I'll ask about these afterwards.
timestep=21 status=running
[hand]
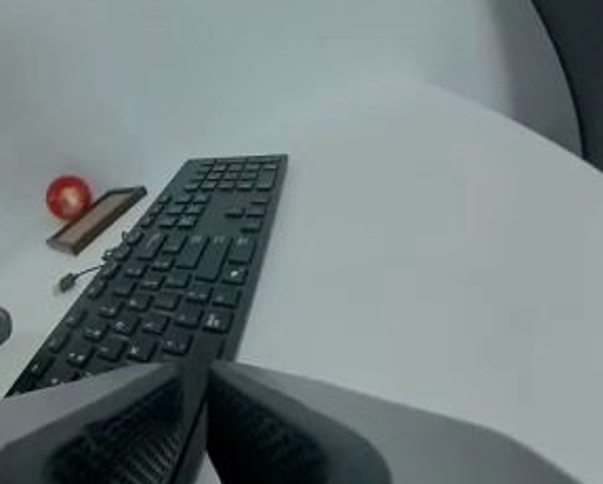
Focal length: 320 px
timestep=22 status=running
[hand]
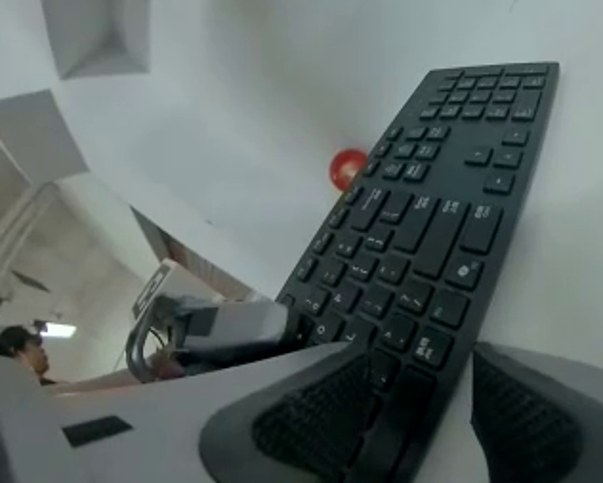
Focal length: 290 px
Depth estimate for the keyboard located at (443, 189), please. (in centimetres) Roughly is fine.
14 centimetres
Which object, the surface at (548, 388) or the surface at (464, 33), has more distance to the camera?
the surface at (464, 33)
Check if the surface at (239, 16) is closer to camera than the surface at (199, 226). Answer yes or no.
yes
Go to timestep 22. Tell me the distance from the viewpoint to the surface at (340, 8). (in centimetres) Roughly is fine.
33 centimetres
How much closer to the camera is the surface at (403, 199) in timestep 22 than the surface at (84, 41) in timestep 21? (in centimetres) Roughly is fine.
19 centimetres
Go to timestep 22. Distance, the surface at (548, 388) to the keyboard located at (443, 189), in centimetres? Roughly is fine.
11 centimetres
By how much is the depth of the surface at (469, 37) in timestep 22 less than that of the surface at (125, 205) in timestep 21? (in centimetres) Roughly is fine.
17 centimetres
